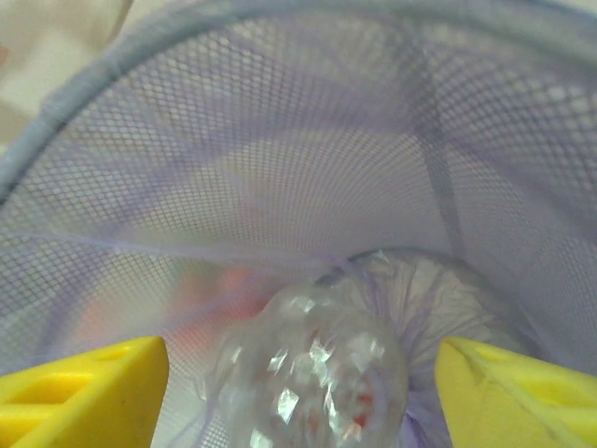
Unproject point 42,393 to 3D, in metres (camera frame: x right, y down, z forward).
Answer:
(-0.050, 0.033, 0.071)

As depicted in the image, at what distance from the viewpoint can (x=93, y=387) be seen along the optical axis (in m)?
0.07

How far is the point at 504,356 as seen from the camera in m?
0.08

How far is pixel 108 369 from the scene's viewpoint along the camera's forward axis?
7.2 cm

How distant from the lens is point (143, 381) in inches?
3.22

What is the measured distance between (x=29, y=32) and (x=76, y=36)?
0.238 feet

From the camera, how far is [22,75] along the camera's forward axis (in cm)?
61.3

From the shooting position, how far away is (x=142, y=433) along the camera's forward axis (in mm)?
81

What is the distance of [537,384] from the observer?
71 mm

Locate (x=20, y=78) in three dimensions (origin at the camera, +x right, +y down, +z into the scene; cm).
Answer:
(-46.4, -24.5, 61.2)

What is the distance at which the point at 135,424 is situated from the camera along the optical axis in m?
0.08

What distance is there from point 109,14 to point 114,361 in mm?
811

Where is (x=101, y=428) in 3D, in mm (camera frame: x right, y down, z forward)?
(-35, 37, 65)

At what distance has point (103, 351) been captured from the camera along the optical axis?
0.268 feet
